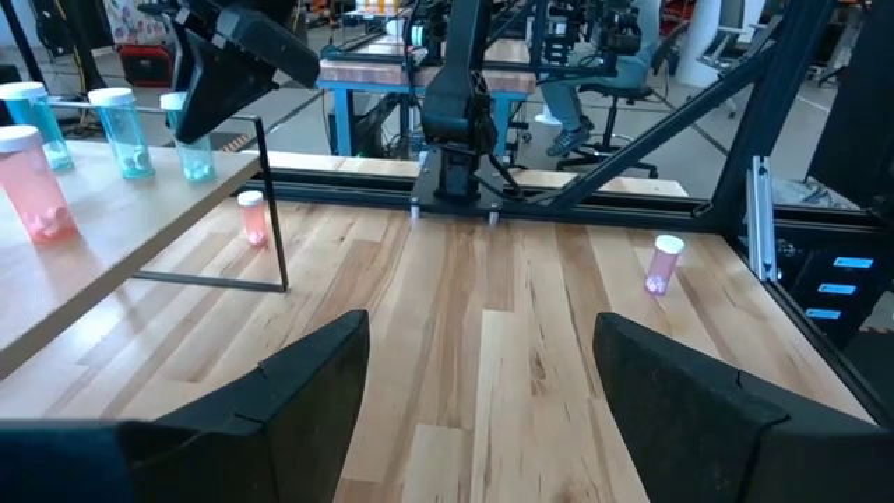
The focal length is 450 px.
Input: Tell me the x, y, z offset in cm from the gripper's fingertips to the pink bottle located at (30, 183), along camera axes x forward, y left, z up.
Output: (14.2, 24.6, 5.9)
